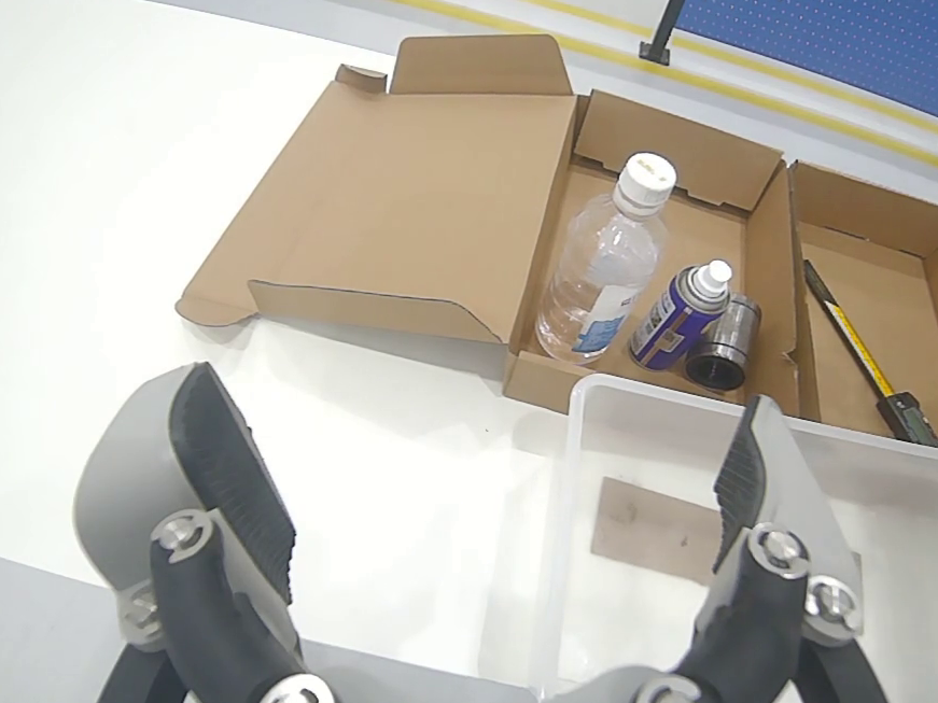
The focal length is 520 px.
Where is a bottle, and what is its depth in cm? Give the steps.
Position in the image: (612, 243)
Endpoints: (563, 241), (652, 273)
Apparent span = √((652 − 563)² + (273 − 241)²) = 95 px
Actual span ≈ 6.2 cm
Distance = focal length × actual span ÷ apparent span = 520 × 6.2 ÷ 95 = 33.9 cm
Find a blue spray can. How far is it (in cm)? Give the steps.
Position in the image: (694, 299)
Endpoints: (663, 295), (702, 330)
Apparent span = √((702 − 663)² + (330 − 295)²) = 52 px
Actual span ≈ 3.9 cm
Distance = focal length × actual span ÷ apparent span = 520 × 3.9 ÷ 52 = 39.0 cm
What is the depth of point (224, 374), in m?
0.39
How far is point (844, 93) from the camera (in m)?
2.17
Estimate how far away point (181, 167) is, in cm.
48.2
